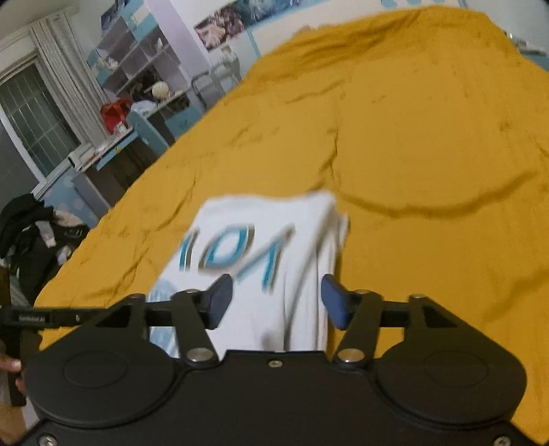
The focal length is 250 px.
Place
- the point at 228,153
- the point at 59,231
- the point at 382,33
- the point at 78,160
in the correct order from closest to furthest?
the point at 228,153 < the point at 382,33 < the point at 59,231 < the point at 78,160

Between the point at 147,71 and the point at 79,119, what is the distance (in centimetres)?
86.5

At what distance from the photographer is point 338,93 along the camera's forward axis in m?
0.703

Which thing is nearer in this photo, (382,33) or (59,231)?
(382,33)

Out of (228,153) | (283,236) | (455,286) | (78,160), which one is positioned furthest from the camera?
(78,160)

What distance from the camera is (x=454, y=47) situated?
65.3 centimetres

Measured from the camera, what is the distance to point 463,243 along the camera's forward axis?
195 mm

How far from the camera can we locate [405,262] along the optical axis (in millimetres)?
220

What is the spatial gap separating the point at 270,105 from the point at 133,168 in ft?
6.905

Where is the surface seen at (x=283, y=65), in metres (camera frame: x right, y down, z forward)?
(0.056, -0.857, 1.219)

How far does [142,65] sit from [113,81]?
48.6cm

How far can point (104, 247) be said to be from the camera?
557 millimetres

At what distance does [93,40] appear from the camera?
5.209 ft

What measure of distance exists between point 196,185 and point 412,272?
1.652 ft

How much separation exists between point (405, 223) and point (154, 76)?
2.613 m

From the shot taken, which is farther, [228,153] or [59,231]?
[59,231]

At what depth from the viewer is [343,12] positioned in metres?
1.192

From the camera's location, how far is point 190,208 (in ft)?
1.667

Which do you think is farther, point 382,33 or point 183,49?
point 183,49

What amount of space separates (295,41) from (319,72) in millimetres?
404

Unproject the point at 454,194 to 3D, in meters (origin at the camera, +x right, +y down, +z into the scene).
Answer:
(0.210, -0.030, 0.239)

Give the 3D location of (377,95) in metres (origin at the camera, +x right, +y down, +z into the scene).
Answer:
(0.271, -0.325, 0.562)

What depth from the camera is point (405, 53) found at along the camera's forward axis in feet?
2.653
